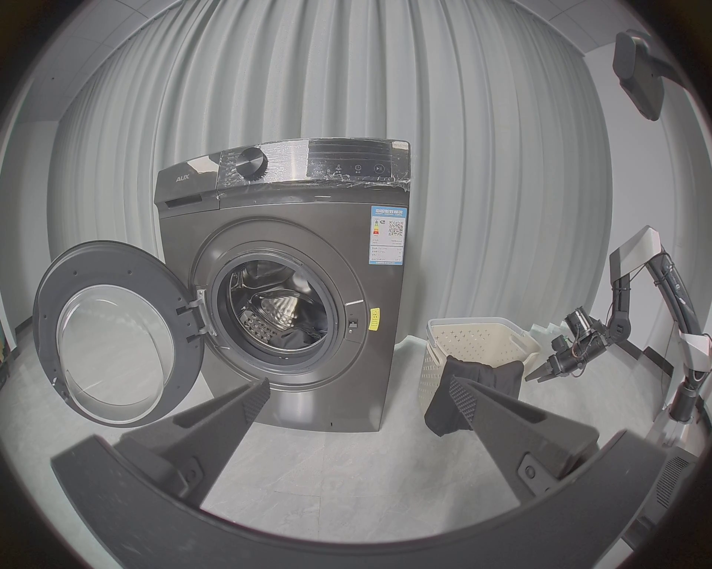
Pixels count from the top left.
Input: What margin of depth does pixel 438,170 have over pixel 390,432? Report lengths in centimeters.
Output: 24.7 cm.
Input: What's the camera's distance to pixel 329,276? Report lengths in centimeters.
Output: 39.7 cm.
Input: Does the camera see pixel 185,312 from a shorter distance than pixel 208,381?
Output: Yes.
